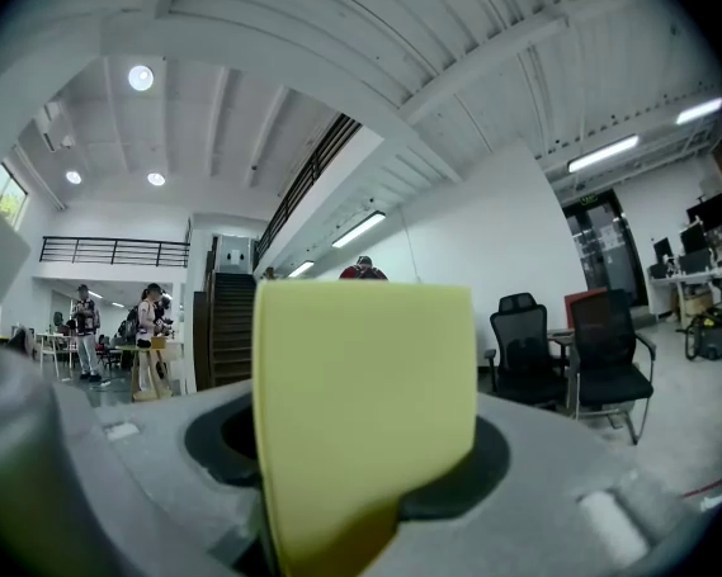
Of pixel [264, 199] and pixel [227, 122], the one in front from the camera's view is pixel [227, 122].
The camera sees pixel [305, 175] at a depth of 3.1 metres.
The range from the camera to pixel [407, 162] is 2.1 metres.
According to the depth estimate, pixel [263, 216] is 6.5 metres from the camera.
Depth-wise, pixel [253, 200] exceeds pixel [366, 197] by 3.6 metres.
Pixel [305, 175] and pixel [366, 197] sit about 1.4 metres from each other.
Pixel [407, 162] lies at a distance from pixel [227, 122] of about 5.5 metres.
